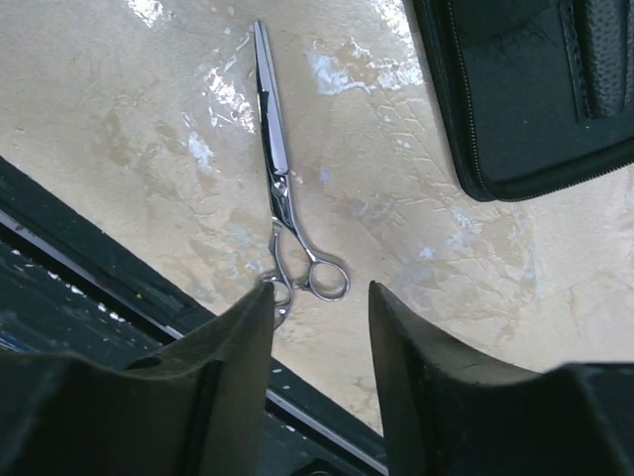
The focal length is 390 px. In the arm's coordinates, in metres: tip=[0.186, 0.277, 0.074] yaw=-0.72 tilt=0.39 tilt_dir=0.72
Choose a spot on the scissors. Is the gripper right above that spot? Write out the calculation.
Scissors: at (273, 141)
Where the gripper would land: (316, 219)
Error right in the image: about -0.018 m
Error up in the image: about 0.042 m
Image right, in the arm's axes = (cos(yaw), sin(yaw)) = (cos(-0.72), sin(-0.72)) = (0.752, -0.659)
Image up, in the arm's axes = (-sin(yaw), cos(yaw)) = (0.659, 0.752)
Move = error right * image right + error up * image up = -0.018 * (0.752, -0.659) + 0.042 * (0.659, 0.752) = (0.014, 0.043) m
Goal = tip + move = (0.186, 0.277) + (0.014, 0.043) = (0.200, 0.320) m
Distance to move = sqrt(0.014^2 + 0.043^2) = 0.045 m
Lined up (within 0.02 m)? 0.045 >= 0.02, so no
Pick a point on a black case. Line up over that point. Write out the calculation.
Black case: at (533, 74)
Where the gripper would land: (316, 219)
Error right in the image: about 0.094 m
Error up in the image: about 0.072 m
Image right, in the arm's axes = (cos(yaw), sin(yaw)) = (cos(-0.72), sin(-0.72)) = (0.752, -0.659)
Image up, in the arm's axes = (-sin(yaw), cos(yaw)) = (0.659, 0.752)
Move = error right * image right + error up * image up = 0.094 * (0.752, -0.659) + 0.072 * (0.659, 0.752) = (0.118, -0.008) m
Goal = tip + move = (0.186, 0.277) + (0.118, -0.008) = (0.304, 0.269) m
Distance to move = sqrt(0.118^2 + (-0.008)^2) = 0.118 m
Lined up before the move (within 0.02 m)? 0.118 >= 0.02, so no
